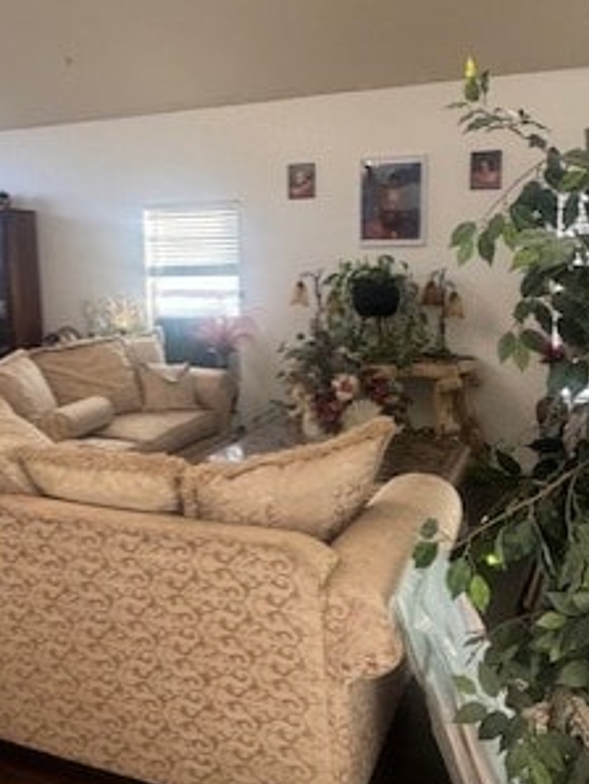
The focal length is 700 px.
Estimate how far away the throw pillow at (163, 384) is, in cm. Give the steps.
Edge pixels: (139, 386), (193, 386)
Physical size ≈ 33.6 cm
Size in the image = 193 − 139 = 54 px
Depth = focal length × physical size / size in the image = 700 × 33.6 / 54 = 435.6 cm
